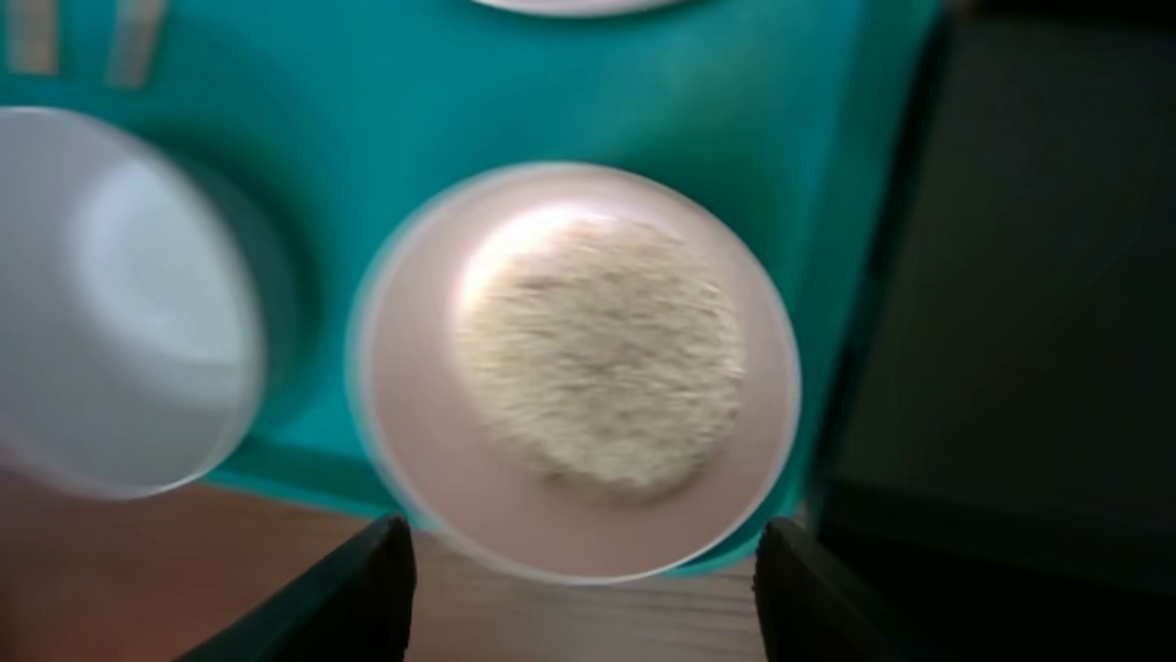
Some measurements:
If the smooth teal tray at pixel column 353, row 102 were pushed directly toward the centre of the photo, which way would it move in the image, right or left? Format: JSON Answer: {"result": "right"}
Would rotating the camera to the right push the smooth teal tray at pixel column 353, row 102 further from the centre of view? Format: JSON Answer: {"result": "yes"}
